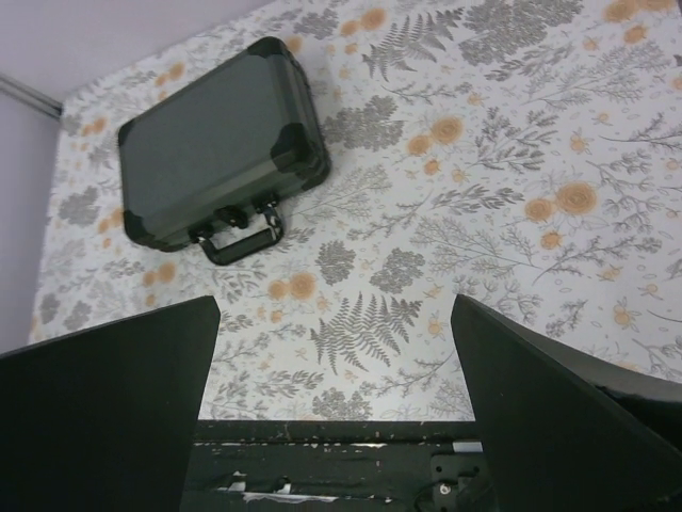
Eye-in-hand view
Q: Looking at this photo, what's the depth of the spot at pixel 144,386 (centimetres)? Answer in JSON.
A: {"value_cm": 9.3}
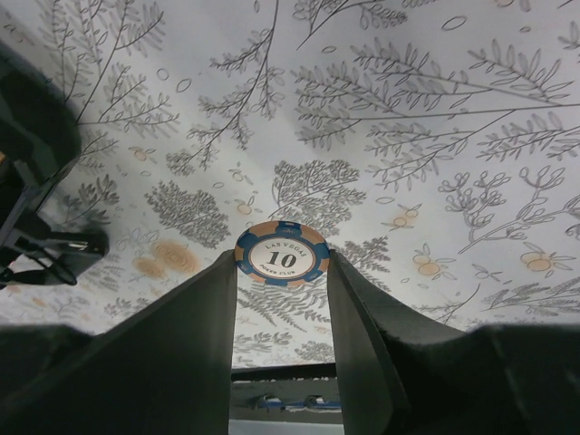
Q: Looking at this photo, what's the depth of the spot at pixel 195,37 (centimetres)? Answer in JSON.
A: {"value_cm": 15.9}
